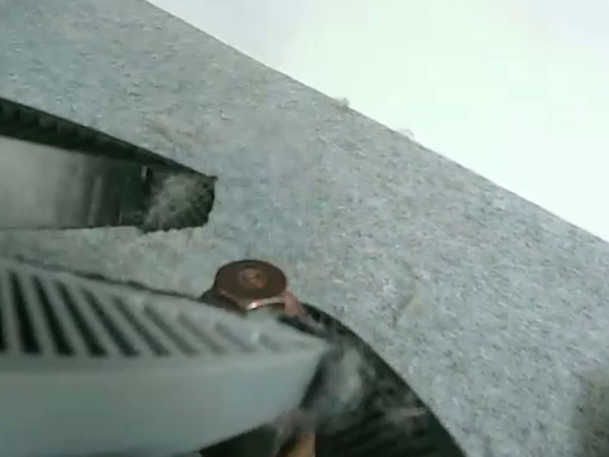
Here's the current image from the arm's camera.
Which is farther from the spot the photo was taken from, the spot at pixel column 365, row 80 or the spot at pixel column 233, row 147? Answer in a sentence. Comparing the spot at pixel column 233, row 147 and the spot at pixel column 365, row 80, the more distant object is the spot at pixel column 365, row 80.
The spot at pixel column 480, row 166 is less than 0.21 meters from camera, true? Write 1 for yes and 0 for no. 0
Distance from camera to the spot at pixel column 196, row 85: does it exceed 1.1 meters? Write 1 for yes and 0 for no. 0
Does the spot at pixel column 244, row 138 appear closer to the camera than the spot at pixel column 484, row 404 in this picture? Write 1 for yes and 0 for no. 0
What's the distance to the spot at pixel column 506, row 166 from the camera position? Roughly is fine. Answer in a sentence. From the look of it, the spot at pixel column 506, row 166 is 0.46 meters from the camera.
